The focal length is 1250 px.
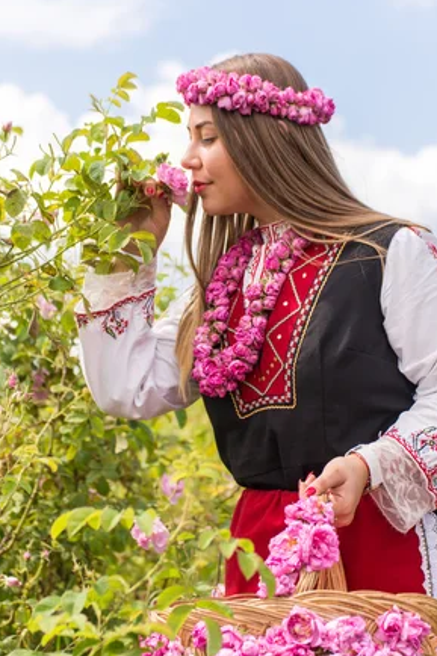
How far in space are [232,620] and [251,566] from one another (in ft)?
1.06

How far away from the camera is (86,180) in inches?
90.5

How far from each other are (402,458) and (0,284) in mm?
872

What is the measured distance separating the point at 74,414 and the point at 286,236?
1001mm

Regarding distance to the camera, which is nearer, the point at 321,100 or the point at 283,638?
the point at 283,638

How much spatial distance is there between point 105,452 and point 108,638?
184cm

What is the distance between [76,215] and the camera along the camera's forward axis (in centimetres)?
234

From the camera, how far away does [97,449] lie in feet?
10.9

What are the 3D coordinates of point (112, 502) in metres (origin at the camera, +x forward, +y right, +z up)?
(3.42, -0.29, -0.48)

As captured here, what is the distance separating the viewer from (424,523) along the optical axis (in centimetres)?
220

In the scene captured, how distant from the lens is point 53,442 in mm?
3306

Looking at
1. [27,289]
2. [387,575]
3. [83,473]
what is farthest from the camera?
[83,473]

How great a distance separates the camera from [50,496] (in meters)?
3.28

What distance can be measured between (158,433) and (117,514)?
2.26 meters

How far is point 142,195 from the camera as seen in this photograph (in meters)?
2.41

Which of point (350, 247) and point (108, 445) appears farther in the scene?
point (108, 445)

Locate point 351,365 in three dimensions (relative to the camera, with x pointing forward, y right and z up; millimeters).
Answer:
(2180, 232, -65)

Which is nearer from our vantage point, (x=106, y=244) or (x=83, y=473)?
(x=106, y=244)

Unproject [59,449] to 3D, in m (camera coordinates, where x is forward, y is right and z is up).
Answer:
(3.36, -0.43, -0.33)

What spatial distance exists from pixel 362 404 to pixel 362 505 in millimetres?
175

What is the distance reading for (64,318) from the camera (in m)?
2.74

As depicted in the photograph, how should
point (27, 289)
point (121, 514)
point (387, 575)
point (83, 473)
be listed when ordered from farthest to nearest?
1. point (83, 473)
2. point (27, 289)
3. point (387, 575)
4. point (121, 514)

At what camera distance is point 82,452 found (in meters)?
3.26
